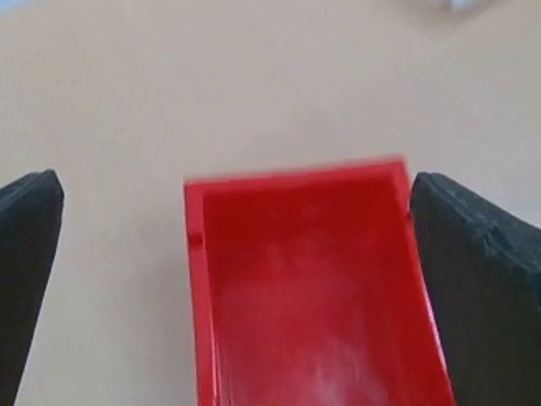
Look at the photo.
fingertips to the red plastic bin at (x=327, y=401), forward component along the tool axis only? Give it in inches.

0.7 inches

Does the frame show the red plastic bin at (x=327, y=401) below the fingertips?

yes

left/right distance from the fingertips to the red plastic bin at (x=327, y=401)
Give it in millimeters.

right 43 millimeters

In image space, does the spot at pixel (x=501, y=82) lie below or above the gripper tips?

above

